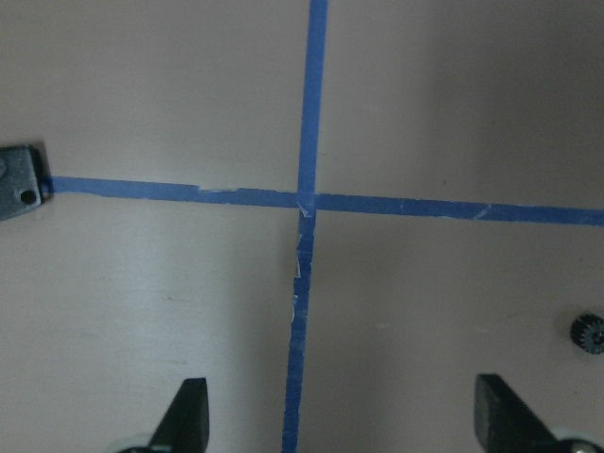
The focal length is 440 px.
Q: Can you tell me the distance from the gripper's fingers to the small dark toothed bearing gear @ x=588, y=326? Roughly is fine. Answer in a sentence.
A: Measured from the fingertips, the small dark toothed bearing gear @ x=588, y=326 is 19 centimetres away.
